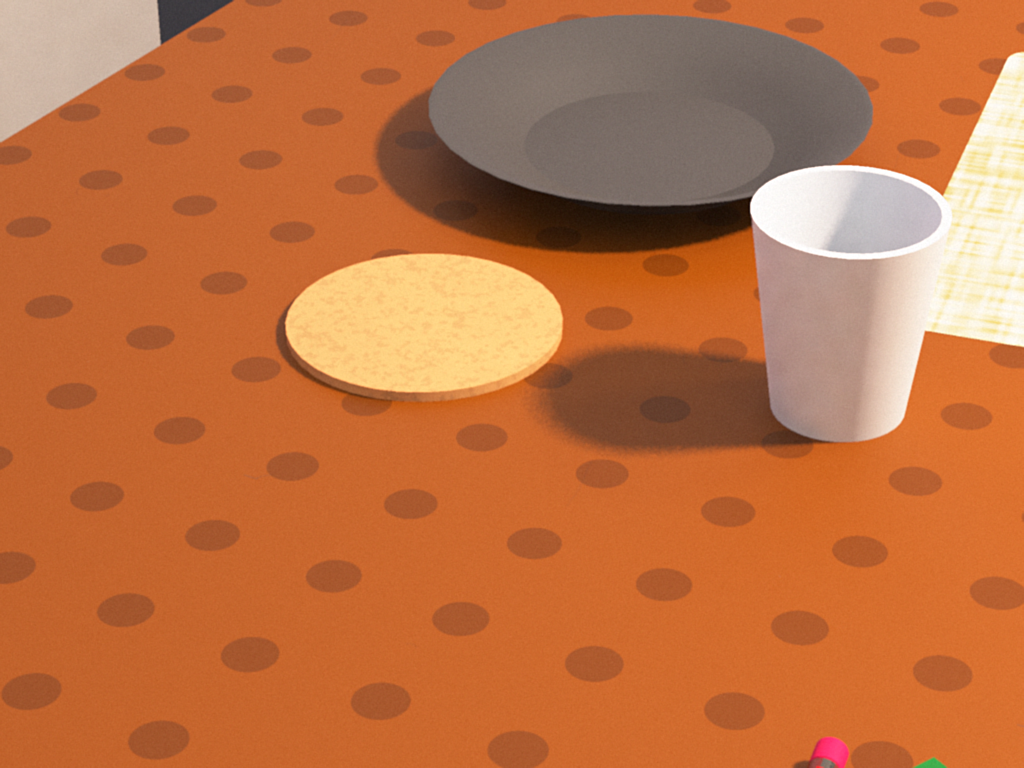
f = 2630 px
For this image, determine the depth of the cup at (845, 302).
about 35 inches

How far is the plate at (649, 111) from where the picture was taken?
about 45 inches

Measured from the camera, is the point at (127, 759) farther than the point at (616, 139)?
no

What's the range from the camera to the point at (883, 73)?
about 46 inches

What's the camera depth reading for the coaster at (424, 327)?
about 38 inches

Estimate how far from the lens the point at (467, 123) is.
about 43 inches

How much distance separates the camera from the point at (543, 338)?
about 38 inches

